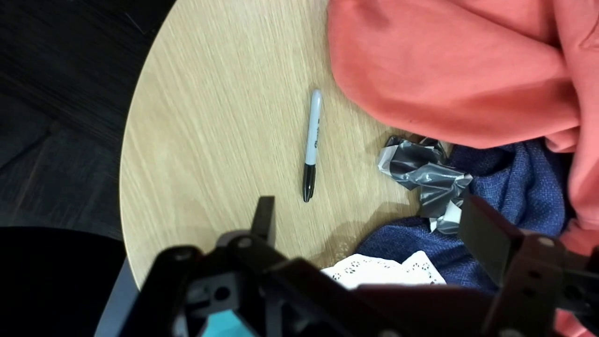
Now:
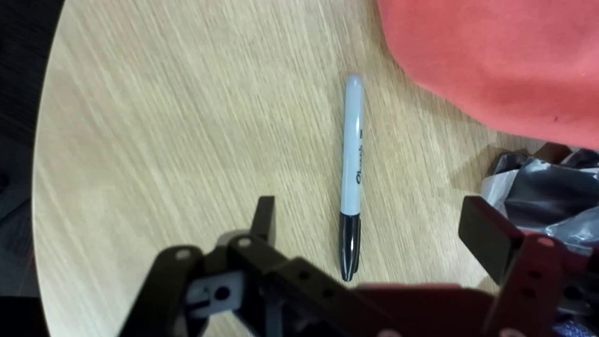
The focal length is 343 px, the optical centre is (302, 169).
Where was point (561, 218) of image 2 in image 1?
[413, 170]
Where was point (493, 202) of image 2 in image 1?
[384, 161]
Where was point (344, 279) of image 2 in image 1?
[304, 202]
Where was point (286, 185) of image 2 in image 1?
[275, 146]
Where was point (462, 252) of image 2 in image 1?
[369, 188]
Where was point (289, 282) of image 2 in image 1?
on the gripper
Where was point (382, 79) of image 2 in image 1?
[331, 92]
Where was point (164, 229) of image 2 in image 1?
[202, 167]
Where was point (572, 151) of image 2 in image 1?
[429, 137]
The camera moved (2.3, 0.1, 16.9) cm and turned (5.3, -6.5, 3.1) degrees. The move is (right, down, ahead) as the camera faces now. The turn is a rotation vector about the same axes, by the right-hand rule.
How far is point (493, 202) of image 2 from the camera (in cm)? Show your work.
Match in image 1: (384, 161)
Lens distortion: small
With the camera's turn undone = (384, 161) rotated by (-5.3, 6.5, -3.1) degrees = (427, 187)
Parallax in x = 427 - 493 = -66 px
Pixels from centre = 427 - 302 = 125 px
Depth = (focal length · move right - pixels from centre · move ahead) / parallax = (343 · 2.3 - 125 · 16.9) / (-66) = (788.9 - 2112.5) / (-66) = -1323.6 / (-66) = 20.1 cm
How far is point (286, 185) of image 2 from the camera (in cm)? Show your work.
Match in image 1: (275, 146)
Lens distortion: small
With the camera's turn undone = (275, 146) rotated by (-5.3, 6.5, -3.1) degrees = (314, 178)
Parallax in x = 314 - 286 = 28 px
Pixels from centre = 314 - 302 = 12 px
Depth = (focal length · move right - pixels from centre · move ahead) / parallax = (343 · 2.3 - 12 · 16.9) / 28 = (788.9 - 202.8) / 28 = 586.1 / 28 = 20.9 cm
